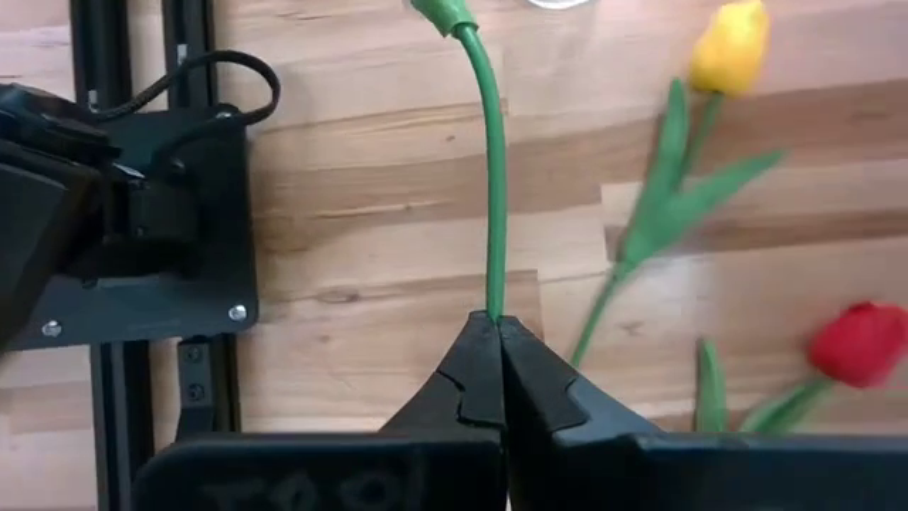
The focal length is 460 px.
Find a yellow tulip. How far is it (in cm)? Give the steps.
Position in the image: (729, 48)
Opposite edges: (702, 38), (762, 53)
Span in the image = √((762 - 702)² + (53 - 38)²) = 62 px
Real span ≈ 3.0 cm
Depth = focal length · real span / span in the image = 460 · 3.0 / 62 = 22.3 cm
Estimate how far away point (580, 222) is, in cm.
26.2
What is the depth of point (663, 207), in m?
0.25
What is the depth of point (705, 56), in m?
0.24
